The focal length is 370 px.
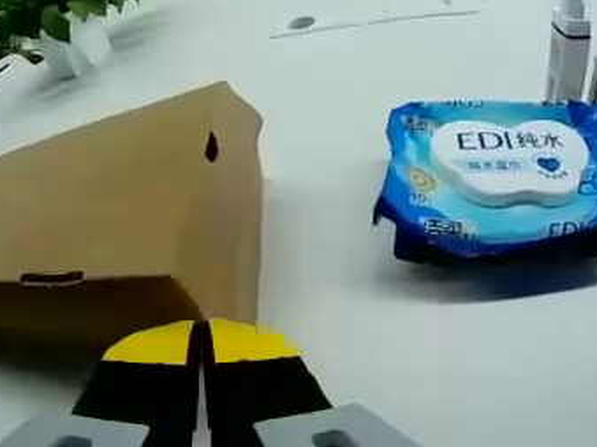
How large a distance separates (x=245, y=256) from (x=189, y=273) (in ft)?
0.213

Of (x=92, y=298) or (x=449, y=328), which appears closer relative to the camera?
(x=92, y=298)

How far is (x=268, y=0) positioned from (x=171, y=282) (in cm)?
59.7

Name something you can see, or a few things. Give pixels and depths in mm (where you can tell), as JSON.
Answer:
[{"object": "box", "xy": [111, 210], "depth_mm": 151}, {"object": "power strip", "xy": [372, 14], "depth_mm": 433}, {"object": "pump bottle", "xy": [569, 34]}]

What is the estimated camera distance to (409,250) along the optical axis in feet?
0.685

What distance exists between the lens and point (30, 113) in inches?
21.70

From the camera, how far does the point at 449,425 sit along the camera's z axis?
0.160m

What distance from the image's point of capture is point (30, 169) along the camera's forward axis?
7.86 inches

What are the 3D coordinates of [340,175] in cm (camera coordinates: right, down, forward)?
(3.3, -3.6, 28.1)

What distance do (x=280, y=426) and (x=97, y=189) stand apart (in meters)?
0.150

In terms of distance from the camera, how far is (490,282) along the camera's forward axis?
0.201 m

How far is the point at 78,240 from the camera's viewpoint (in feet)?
0.466

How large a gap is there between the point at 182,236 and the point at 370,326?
0.123 meters

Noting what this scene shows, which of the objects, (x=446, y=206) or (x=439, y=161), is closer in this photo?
(x=446, y=206)

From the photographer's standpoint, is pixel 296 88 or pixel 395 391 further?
pixel 296 88

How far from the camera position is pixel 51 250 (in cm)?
14.0

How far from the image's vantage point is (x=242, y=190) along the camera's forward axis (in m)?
0.201

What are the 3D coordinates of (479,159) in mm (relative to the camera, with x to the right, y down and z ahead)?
(109, -32, 199)
